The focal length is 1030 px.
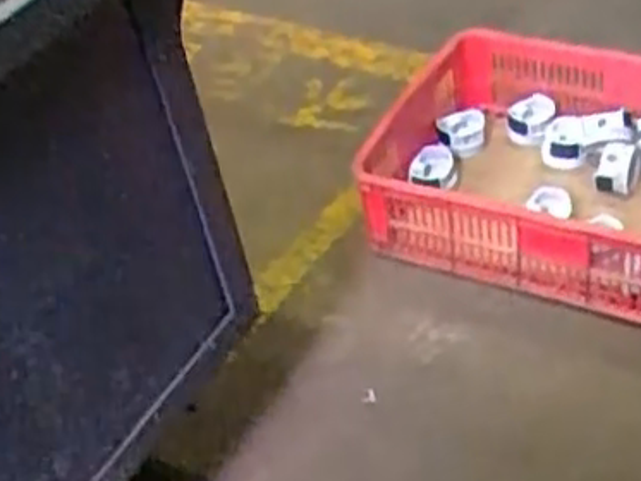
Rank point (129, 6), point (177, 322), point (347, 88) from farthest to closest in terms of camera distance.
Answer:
1. point (347, 88)
2. point (177, 322)
3. point (129, 6)

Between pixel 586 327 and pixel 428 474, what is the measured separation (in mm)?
311

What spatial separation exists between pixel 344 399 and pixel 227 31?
33.96 inches

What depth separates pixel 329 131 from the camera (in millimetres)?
1789

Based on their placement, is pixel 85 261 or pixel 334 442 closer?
pixel 85 261

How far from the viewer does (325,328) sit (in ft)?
4.614

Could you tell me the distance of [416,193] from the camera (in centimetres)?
143.4

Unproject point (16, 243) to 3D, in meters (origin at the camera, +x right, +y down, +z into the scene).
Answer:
(-0.228, 0.002, 0.799)

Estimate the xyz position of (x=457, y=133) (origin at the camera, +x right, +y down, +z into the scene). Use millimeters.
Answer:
(217, -170, 1618)

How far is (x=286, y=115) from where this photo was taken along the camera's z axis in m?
1.785

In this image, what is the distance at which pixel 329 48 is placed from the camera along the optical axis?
1.936m

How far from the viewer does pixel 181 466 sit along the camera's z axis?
50.75 inches

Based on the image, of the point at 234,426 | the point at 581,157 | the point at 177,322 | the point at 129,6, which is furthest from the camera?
the point at 581,157

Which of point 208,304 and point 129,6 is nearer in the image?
point 129,6

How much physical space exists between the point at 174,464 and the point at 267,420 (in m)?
0.131

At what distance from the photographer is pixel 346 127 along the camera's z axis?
177.0 centimetres

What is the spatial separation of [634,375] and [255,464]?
496 mm

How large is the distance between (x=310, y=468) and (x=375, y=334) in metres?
0.210

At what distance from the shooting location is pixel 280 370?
1.380 m

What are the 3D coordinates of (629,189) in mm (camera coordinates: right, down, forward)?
(470, -78, 1541)

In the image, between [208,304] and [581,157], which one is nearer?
[208,304]

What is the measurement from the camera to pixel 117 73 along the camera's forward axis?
0.833 m

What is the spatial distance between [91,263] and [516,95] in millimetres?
1001
